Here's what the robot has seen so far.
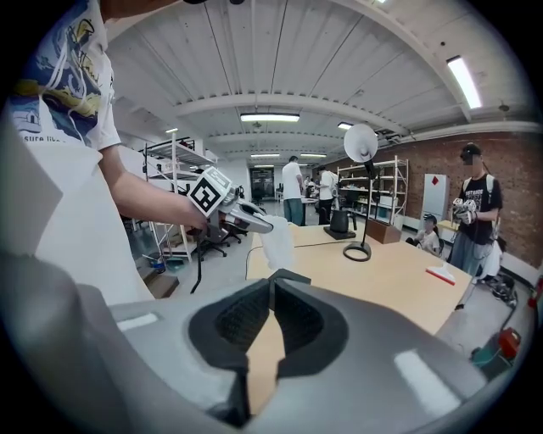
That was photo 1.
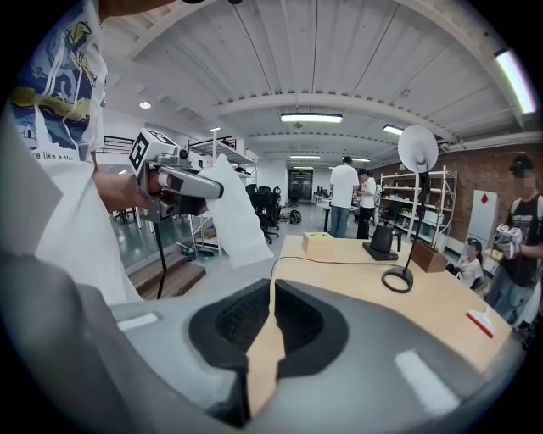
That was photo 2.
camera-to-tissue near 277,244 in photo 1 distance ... 0.31m
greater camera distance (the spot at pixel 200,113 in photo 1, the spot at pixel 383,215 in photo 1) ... the spot at pixel 383,215 in photo 1
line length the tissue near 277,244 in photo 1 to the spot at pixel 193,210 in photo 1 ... 0.21m
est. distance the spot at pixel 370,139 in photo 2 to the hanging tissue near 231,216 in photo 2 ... 5.03m
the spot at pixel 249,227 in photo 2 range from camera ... 0.19m
